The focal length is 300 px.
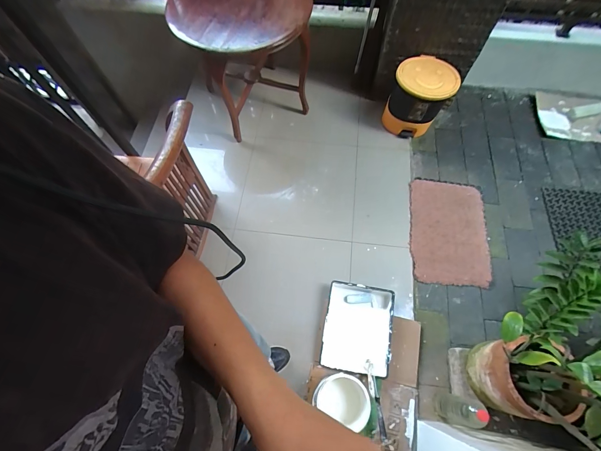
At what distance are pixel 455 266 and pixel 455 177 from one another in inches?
20.15

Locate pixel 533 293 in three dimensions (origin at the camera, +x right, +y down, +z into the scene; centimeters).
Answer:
(68.7, 20.2, 89.6)

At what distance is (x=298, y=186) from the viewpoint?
1694mm

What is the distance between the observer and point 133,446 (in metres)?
0.239

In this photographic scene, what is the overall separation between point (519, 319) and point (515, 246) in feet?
2.752

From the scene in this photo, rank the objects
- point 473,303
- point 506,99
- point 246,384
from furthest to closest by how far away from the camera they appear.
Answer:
point 506,99
point 473,303
point 246,384

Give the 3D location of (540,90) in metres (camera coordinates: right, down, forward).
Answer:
(1.543, -0.869, 1.947)

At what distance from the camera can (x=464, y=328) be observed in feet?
4.450

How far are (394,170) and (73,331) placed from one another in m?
1.655

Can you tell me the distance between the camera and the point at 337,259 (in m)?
1.436

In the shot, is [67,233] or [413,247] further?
[413,247]

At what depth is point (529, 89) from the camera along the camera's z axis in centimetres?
197.4

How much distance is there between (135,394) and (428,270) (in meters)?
1.408

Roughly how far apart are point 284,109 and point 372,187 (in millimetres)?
790

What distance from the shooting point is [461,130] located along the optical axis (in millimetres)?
1838

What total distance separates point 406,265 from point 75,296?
4.637 feet

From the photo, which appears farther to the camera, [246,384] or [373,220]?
[373,220]

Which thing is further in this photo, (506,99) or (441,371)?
(506,99)

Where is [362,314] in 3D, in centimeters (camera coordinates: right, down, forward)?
(27.0, 39.1, 132.7)

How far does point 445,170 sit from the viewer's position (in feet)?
5.469

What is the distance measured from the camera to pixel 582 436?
77.8 centimetres

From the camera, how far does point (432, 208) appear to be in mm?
1578

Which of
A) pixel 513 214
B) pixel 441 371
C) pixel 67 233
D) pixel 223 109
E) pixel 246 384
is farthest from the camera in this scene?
pixel 223 109
